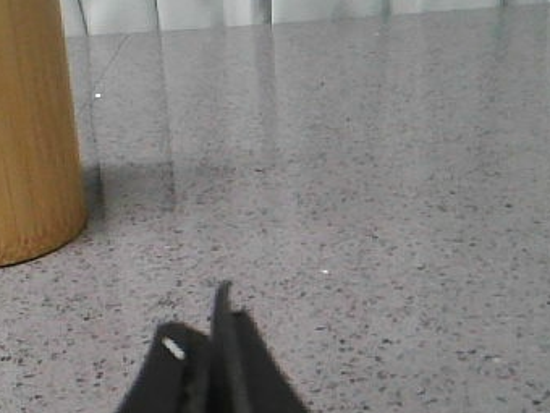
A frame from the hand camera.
nearer item, the spot at 293,282 vs the spot at 185,149: spot at 293,282
further back: the spot at 7,162 or the spot at 269,217: spot at 269,217
more remote of the spot at 520,148 and the spot at 270,221: spot at 520,148
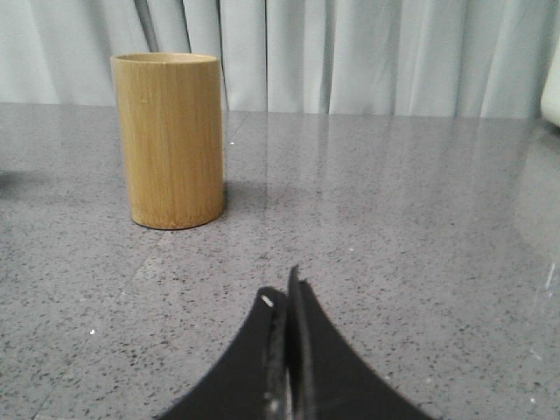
nearer item, the spot at 414,335 vs the spot at 79,94: spot at 414,335
further back: the spot at 212,139 or the spot at 269,334: spot at 212,139
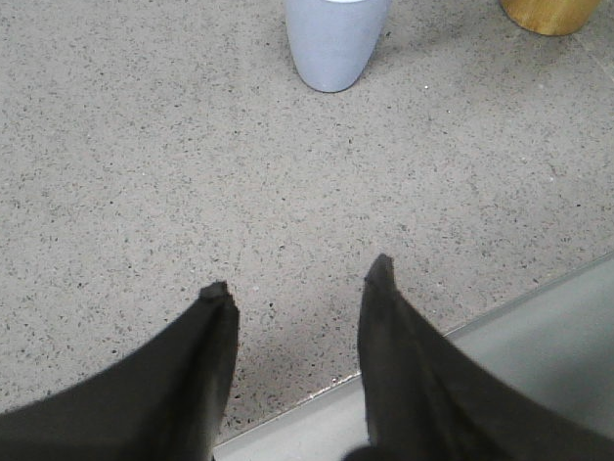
nearer item, the spot at 518,428 vs the spot at 302,259: spot at 518,428
further back: the spot at 165,50 or the spot at 76,247: spot at 165,50
